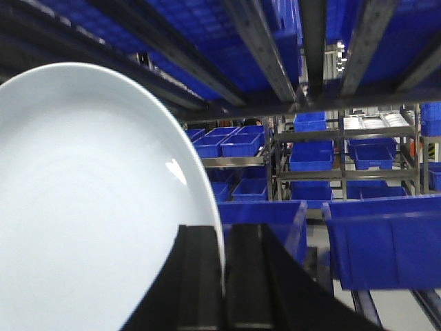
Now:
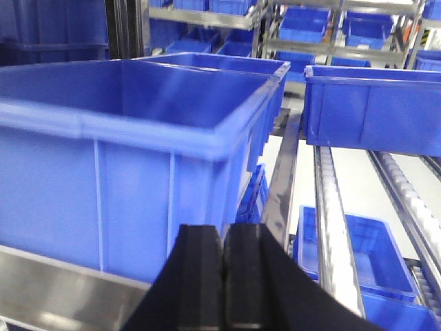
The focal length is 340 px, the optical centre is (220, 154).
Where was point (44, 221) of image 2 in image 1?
out of view
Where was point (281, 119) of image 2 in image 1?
[310, 258]
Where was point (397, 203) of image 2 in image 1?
out of view
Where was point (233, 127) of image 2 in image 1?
hidden
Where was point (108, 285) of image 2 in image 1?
out of view
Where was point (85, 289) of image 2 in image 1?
out of view
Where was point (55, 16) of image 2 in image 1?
hidden
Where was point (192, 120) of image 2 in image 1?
hidden
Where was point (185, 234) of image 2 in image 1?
on the gripper
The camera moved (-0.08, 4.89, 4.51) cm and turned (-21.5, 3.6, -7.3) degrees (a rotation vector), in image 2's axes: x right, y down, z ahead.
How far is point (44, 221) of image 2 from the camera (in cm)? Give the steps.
Match in image 1: out of view, so can't triangulate
Depth by eye ≈ 32.0 cm
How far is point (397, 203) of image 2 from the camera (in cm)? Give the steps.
Match in image 1: out of view, so can't triangulate
Depth by eye ≈ 60.2 cm
